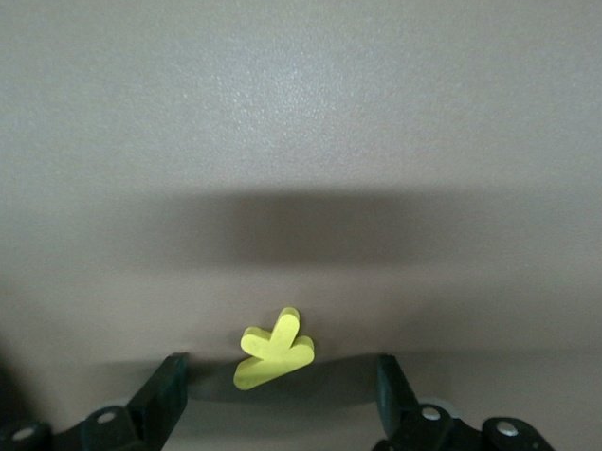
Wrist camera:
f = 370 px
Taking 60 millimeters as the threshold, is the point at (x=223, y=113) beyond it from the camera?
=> Yes.
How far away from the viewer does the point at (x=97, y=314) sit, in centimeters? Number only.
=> 14.6
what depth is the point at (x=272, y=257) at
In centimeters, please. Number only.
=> 14.1
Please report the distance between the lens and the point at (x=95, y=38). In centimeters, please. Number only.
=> 13.0
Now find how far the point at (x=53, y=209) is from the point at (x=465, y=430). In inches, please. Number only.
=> 6.3
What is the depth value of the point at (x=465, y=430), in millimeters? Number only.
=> 105
